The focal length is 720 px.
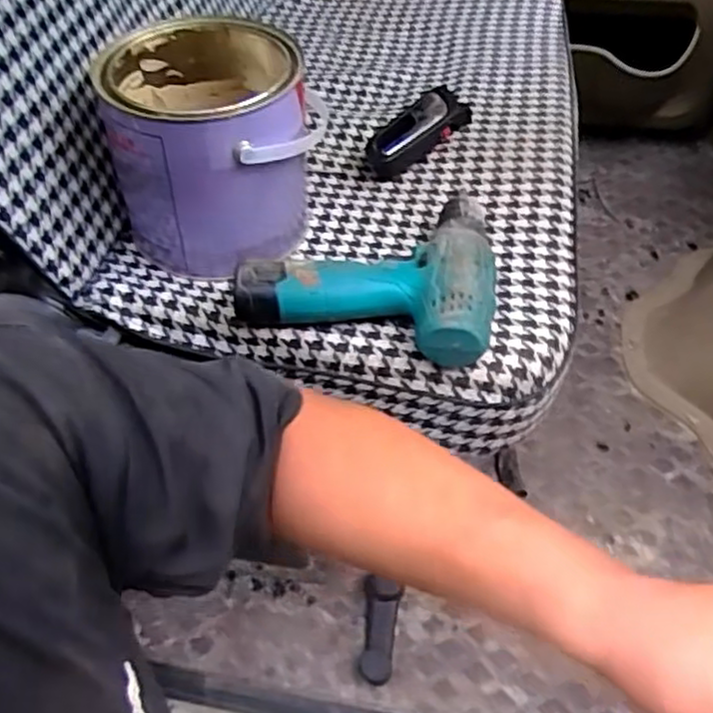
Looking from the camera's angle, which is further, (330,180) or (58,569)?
(330,180)

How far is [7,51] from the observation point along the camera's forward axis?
0.487 metres

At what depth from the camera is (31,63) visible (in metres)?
0.506

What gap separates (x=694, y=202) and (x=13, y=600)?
116.9 cm

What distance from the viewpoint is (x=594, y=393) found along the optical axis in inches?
35.76

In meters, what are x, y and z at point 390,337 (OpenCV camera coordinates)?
(0.026, -0.015, 0.539)

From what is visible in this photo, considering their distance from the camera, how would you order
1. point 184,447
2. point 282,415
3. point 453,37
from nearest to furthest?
point 184,447
point 282,415
point 453,37

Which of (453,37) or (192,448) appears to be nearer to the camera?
(192,448)

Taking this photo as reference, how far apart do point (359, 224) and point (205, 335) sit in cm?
18.1

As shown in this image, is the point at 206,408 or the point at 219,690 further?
the point at 219,690

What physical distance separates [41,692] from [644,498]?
0.724m

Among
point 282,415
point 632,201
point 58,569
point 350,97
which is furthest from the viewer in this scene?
point 632,201

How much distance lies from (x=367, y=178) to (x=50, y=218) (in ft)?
0.983

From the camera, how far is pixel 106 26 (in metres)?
0.583

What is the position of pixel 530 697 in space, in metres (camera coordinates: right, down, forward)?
(0.159, 0.312, 0.685)

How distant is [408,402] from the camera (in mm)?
536

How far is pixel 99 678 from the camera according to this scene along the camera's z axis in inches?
11.18

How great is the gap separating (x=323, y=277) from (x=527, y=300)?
6.68 inches

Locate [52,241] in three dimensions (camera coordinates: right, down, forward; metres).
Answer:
(-0.231, -0.088, 0.530)

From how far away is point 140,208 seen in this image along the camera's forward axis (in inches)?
22.67

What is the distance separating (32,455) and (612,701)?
0.602 m

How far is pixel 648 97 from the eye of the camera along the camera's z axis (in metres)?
1.114

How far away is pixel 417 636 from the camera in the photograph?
28.34 inches
